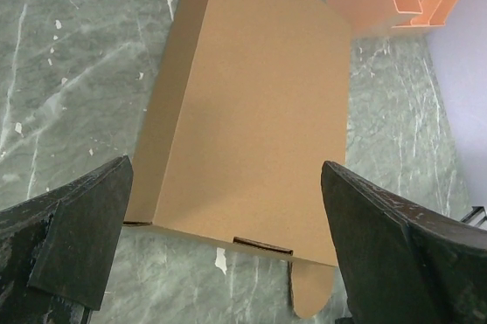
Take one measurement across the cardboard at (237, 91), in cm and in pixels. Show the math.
Physical span ≈ 18.4 cm
Opposite edges: (161, 69), (346, 124)
Apparent span = √((346 - 161)² + (124 - 69)²) = 193 px
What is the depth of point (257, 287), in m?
0.313
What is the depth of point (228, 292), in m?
0.293
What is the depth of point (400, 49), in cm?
60.4
